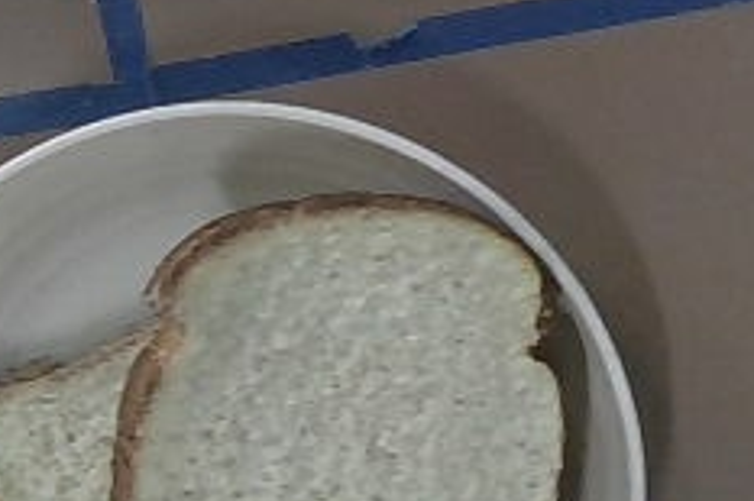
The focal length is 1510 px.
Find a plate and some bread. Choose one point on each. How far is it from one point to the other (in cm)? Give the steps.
Plate: at (33, 266), depth ≈ 36.8 cm
Bread: at (341, 408), depth ≈ 33.6 cm
Gap in the image plane ≈ 8.2 cm
Depth gap = 36.8 − 33.6 = 3.2 cm
Straight-line distance = √(gap in the image plane² + depth gap²) = √(8.2² + 3.2²) = 8.8 cm
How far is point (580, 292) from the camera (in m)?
0.35
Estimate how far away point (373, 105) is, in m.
0.37
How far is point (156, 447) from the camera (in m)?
0.33
